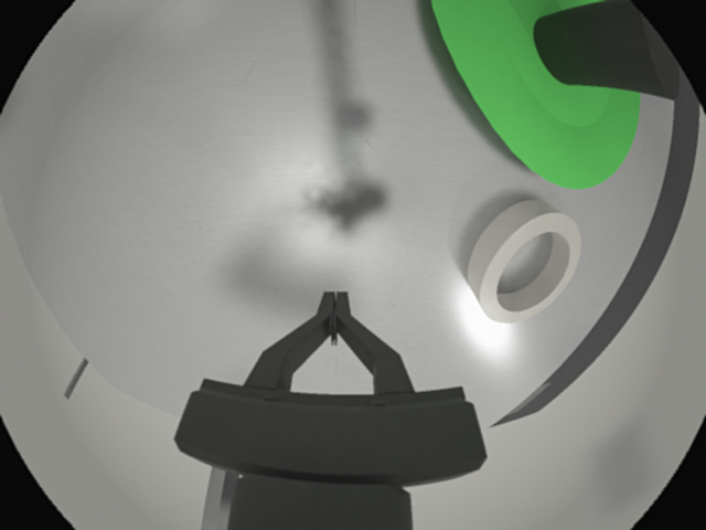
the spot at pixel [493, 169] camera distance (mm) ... 127
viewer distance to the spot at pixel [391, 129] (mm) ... 117
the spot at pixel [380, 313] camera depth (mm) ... 194
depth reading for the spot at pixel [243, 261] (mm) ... 164
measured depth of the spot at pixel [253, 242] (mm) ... 155
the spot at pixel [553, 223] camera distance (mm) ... 121
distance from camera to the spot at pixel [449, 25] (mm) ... 70
